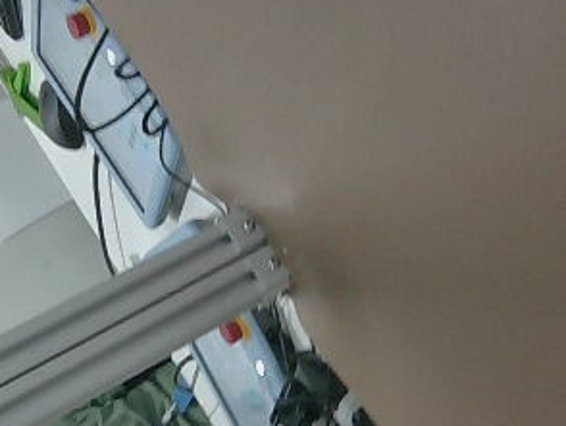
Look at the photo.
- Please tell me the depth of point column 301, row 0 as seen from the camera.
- 49.0 centimeters
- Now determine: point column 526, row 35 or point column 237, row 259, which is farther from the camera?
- point column 237, row 259
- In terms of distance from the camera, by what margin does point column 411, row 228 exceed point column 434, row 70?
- 7.1 centimeters
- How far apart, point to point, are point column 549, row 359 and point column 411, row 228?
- 9.9 centimeters
